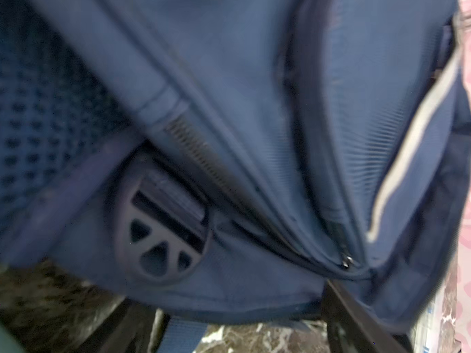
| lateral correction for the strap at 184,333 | Left. |
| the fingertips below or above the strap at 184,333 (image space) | Above. |
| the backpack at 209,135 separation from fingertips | 6.7cm. |
